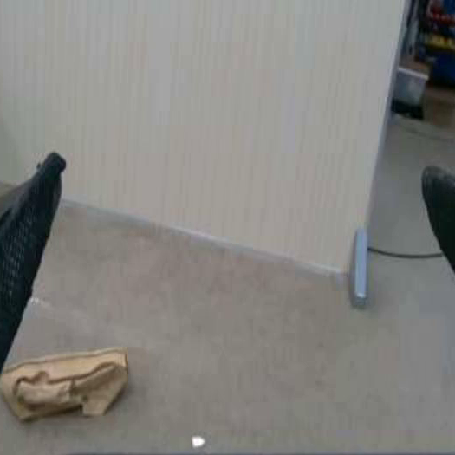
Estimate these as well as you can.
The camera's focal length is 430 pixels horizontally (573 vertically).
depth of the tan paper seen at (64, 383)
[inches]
Approximately 25.0 inches
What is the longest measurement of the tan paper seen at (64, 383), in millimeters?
Approximately 189 millimeters
